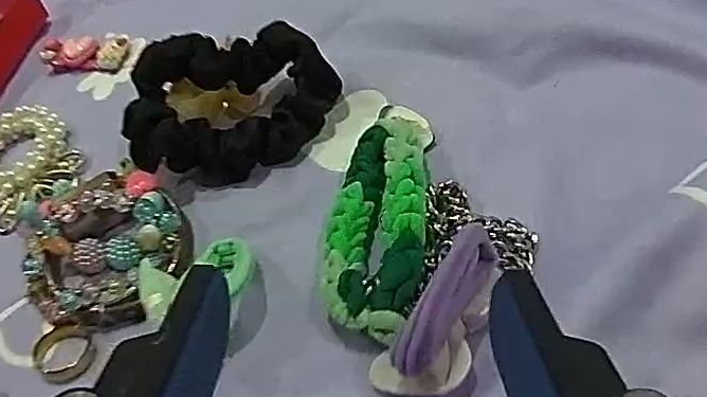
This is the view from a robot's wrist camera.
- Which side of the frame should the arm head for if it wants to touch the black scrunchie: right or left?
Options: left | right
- left
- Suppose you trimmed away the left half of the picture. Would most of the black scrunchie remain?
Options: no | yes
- no
